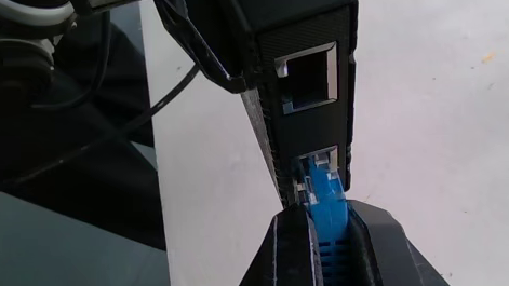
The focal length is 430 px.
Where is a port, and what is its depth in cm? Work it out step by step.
Position in the image: (308, 72)
Edges: (279, 85), (336, 71)
Size in the image = sqrt((336 - 279)^2 + (85 - 71)^2) = 59 px
Physical size: about 1.1 cm
Depth = focal length * physical size / size in the image = 430 * 1.1 / 59 = 8.0 cm
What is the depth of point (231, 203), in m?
0.279
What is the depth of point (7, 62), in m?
0.225
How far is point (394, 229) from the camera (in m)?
0.079
